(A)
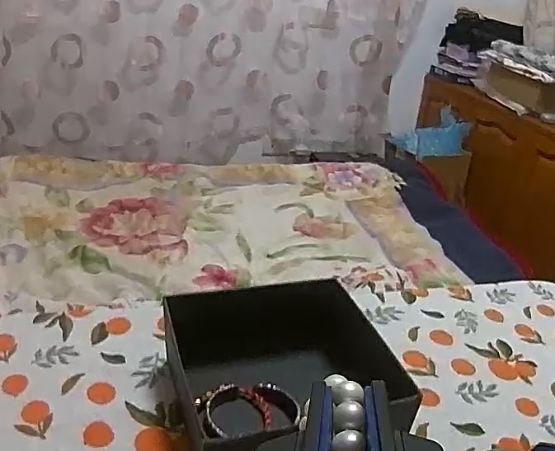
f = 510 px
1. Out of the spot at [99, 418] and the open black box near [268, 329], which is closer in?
the spot at [99, 418]
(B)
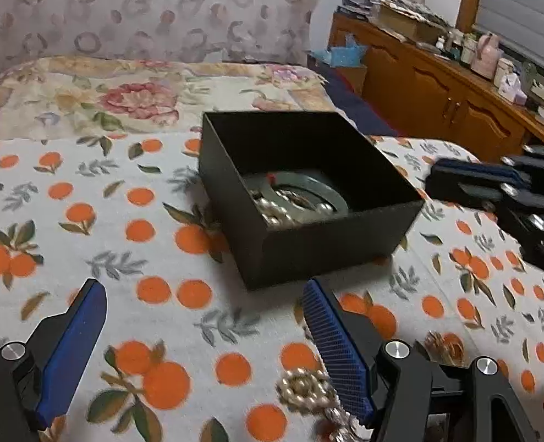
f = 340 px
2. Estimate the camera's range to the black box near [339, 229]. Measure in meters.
roughly 0.20 meters
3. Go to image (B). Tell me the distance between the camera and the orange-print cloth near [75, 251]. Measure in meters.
roughly 0.20 meters
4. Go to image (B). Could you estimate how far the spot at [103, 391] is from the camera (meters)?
roughly 0.14 meters
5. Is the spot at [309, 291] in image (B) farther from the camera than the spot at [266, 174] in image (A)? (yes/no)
no
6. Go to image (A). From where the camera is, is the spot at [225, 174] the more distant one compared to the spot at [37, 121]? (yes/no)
no
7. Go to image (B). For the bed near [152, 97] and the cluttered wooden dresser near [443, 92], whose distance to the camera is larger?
the cluttered wooden dresser
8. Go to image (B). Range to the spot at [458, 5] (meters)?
roughly 1.53 meters
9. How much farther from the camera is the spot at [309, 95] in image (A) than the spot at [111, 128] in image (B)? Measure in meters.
1.42 meters
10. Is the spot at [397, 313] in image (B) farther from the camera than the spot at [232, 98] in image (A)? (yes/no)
no
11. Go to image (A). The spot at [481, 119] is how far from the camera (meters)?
roughly 1.96 meters
